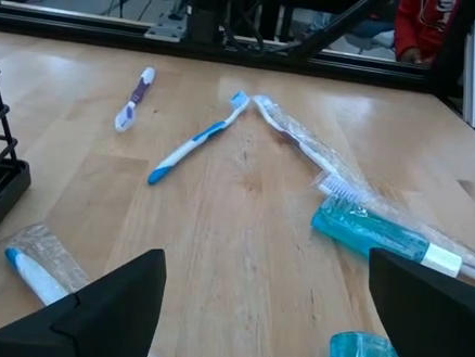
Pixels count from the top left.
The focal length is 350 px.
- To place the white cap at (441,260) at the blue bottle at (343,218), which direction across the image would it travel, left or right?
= left
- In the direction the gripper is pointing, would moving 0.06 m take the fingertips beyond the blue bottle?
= No.
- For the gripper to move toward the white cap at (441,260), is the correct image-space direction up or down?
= down
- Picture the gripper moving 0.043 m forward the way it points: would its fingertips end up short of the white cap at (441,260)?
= Yes.
